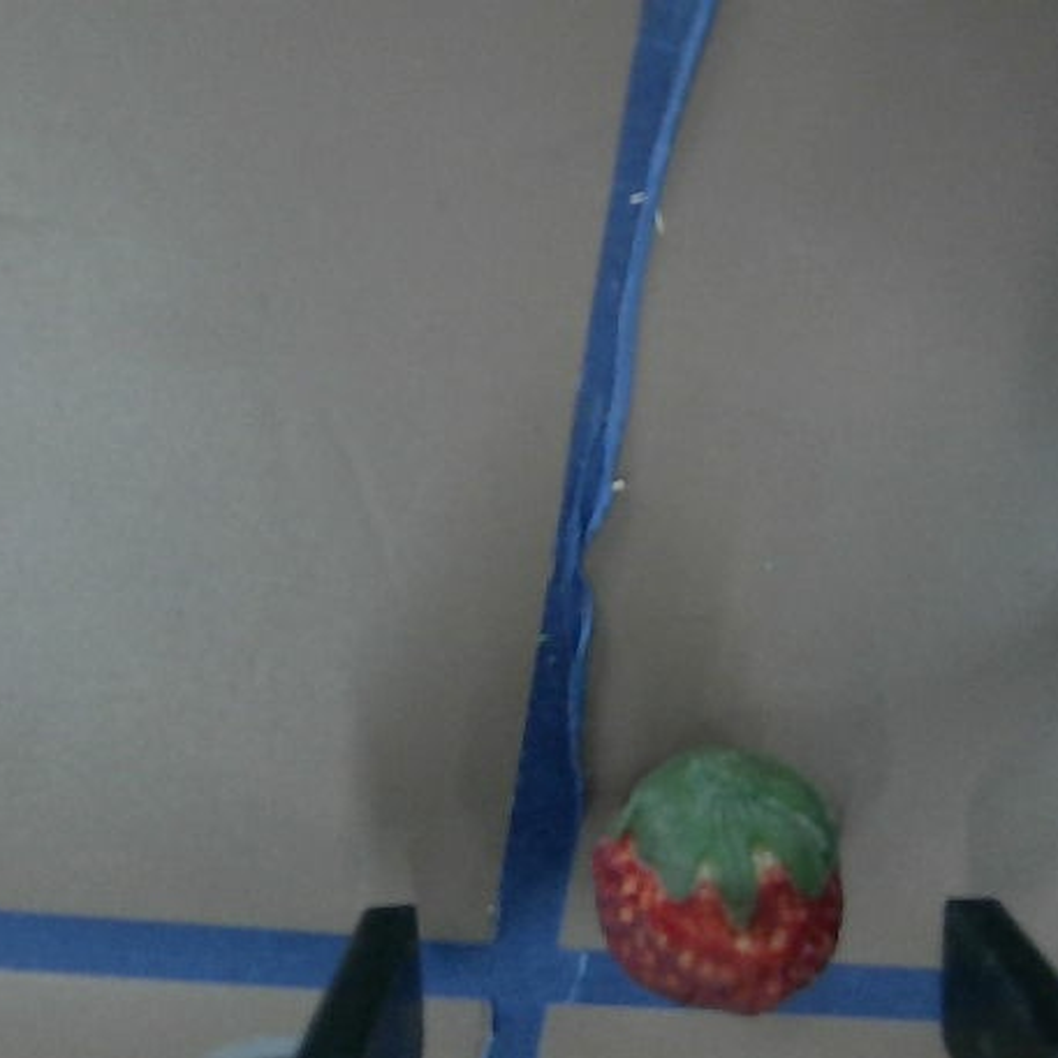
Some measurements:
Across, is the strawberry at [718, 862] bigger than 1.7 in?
no
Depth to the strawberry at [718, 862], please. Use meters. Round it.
0.13 m
